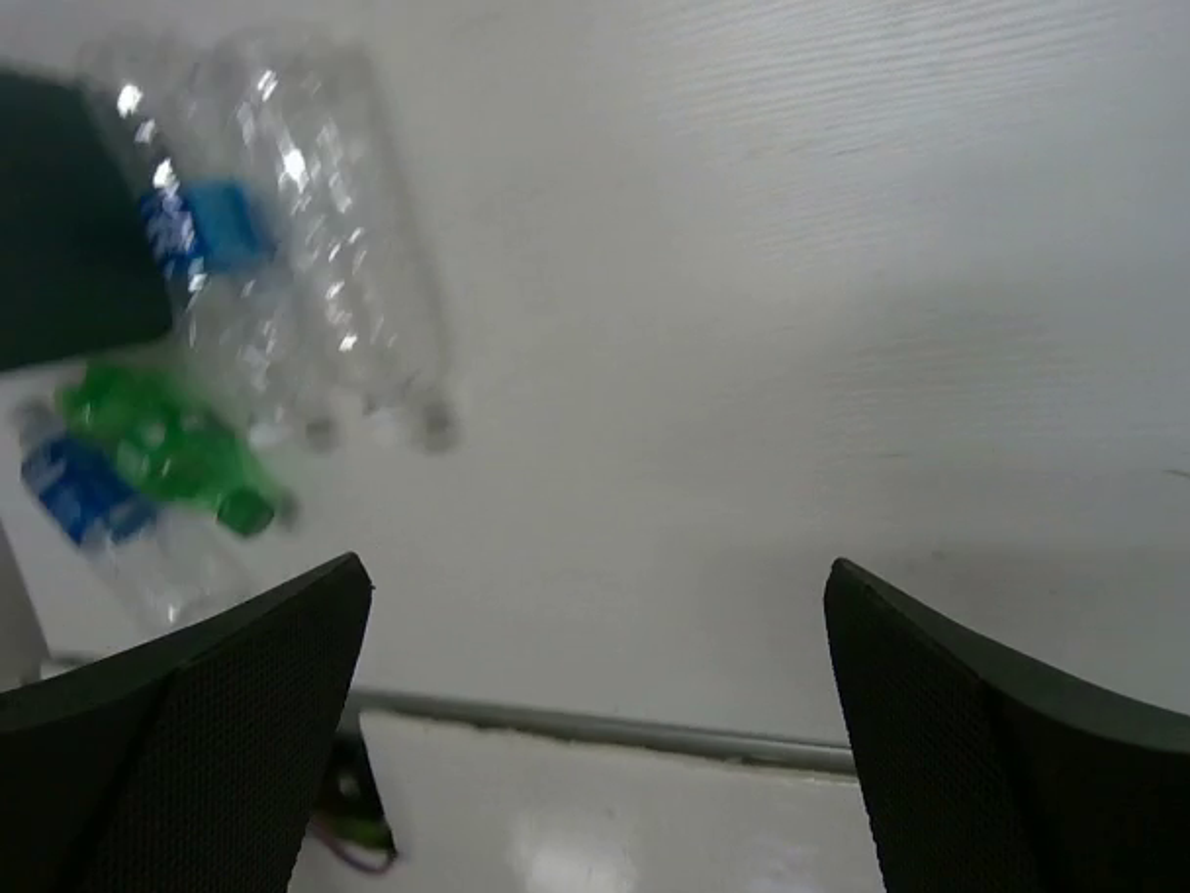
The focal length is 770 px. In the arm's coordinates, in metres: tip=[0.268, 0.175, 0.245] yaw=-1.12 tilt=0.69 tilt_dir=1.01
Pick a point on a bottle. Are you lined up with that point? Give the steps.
Bottle: at (171, 449)
Spot straight below the gripper: (821, 375)
Offset right in the image ~ -0.391 m
Offset up in the image ~ -0.069 m
Image right, in the arm's axes = (cos(yaw), sin(yaw)) = (cos(-1.12), sin(-1.12)) = (0.436, -0.900)
Image up, in the arm's axes = (-sin(yaw), cos(yaw)) = (0.900, 0.436)
Move = offset right * image right + offset up * image up = -0.391 * (0.436, -0.900) + (-0.069) * (0.900, 0.436) = (-0.233, 0.322) m
Goal = tip + move = (0.268, 0.175) + (-0.233, 0.322) = (0.035, 0.497) m
Distance to move = sqrt((-0.233)**2 + 0.322**2) = 0.397 m
Lined up (within 0.02 m)? 0.397 >= 0.02, so no
